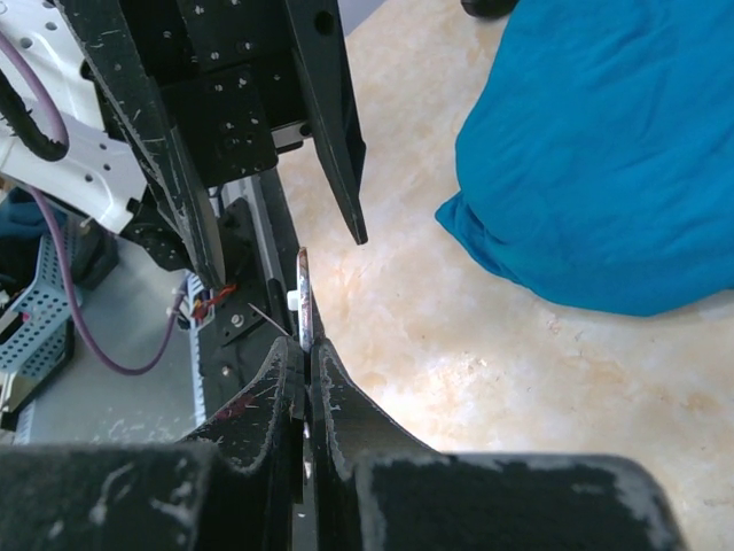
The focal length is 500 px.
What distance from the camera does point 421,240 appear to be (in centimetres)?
43.9

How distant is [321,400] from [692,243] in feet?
0.87

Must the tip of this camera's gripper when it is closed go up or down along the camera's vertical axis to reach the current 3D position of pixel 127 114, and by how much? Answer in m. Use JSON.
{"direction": "up", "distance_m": 0.079}

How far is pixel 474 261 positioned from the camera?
1.314 feet

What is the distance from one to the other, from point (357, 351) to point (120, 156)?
278 millimetres

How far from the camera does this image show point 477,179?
389mm

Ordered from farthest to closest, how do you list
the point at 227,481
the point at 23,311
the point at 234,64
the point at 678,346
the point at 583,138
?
1. the point at 23,311
2. the point at 583,138
3. the point at 678,346
4. the point at 234,64
5. the point at 227,481

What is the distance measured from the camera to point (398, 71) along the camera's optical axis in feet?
1.86

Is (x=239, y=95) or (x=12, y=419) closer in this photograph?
(x=239, y=95)

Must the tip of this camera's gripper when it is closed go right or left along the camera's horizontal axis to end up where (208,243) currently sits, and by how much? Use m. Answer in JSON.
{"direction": "left", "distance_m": 0.038}

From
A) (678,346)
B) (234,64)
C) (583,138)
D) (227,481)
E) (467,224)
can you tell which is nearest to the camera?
(227,481)

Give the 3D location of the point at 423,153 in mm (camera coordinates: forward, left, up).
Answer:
(485, -53, 117)

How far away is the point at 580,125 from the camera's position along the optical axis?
0.36 metres

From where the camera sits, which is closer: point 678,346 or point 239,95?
point 239,95

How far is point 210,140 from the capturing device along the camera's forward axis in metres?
0.21

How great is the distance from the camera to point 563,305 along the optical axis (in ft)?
1.13

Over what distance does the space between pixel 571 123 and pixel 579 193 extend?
0.06 metres

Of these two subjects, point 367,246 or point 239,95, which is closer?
point 239,95

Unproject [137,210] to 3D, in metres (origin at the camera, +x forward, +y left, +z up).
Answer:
(0.438, 0.212, 0.060)

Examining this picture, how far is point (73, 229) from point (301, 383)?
0.87 meters

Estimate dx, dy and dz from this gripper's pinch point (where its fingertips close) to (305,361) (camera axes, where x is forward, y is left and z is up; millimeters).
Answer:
(-25, -2, 0)

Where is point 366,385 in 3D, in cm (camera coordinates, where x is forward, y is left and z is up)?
(40.4, 0.1, -8.9)

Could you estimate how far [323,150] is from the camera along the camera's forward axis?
0.600ft

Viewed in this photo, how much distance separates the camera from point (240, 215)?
0.60 meters

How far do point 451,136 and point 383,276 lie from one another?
0.15 meters

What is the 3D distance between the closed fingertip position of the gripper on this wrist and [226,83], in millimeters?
125

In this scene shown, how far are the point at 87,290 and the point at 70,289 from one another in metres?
0.38
